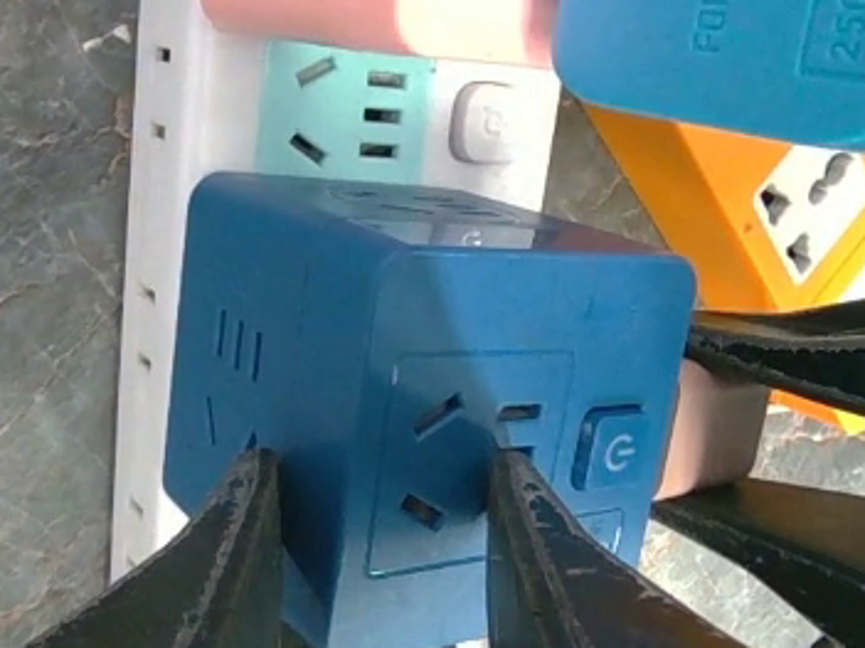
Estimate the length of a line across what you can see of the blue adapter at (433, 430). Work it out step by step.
Physical size ~ 7.7 cm
Endpoints: (171, 403), (661, 454)
Size in pixels = sqrt((661 - 171)**2 + (454 - 403)**2) = 493 px
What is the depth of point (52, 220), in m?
0.194
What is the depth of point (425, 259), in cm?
13.3
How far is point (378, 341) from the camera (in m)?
0.132
